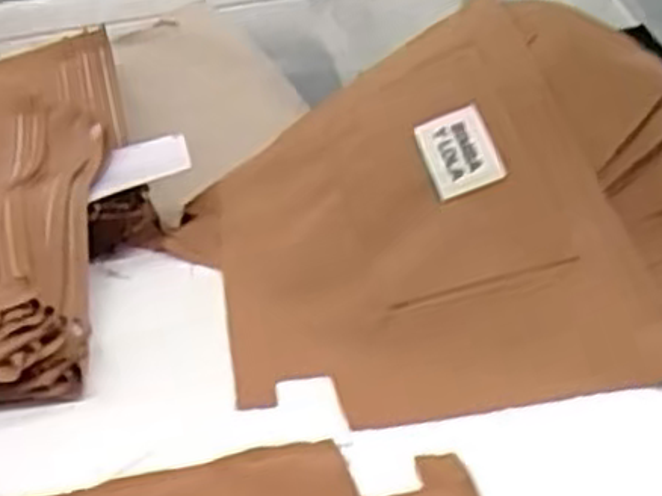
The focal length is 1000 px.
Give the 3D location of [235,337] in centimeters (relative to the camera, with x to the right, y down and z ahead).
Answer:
(-5.5, 5.2, 57.9)

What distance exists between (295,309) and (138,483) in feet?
0.524

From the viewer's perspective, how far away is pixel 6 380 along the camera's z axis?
509mm

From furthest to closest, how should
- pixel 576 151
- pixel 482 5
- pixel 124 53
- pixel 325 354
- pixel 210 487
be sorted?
pixel 124 53
pixel 482 5
pixel 576 151
pixel 325 354
pixel 210 487

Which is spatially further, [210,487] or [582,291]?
[582,291]

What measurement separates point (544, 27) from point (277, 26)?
15.61 inches

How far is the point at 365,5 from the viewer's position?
3.442 feet

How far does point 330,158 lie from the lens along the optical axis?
0.654 m

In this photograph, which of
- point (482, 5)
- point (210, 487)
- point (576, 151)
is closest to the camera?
point (210, 487)

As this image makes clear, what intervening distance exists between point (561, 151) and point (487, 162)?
0.157 ft

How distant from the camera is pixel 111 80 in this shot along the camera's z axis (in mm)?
885

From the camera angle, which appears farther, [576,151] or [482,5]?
[482,5]

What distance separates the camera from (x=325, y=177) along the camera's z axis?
2.114ft

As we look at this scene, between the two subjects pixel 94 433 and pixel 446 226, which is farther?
pixel 446 226

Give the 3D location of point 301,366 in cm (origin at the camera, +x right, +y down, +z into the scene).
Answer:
(-1.6, 6.5, 54.7)

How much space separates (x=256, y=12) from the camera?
3.315ft

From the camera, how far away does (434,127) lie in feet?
2.043

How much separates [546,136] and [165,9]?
0.508m

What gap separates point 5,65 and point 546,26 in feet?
1.557

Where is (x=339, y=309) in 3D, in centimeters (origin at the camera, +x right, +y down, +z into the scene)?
(0.5, 3.5, 56.8)

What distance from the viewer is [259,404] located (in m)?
0.507

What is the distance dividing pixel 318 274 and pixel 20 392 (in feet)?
0.598

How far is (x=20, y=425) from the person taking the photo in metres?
0.495
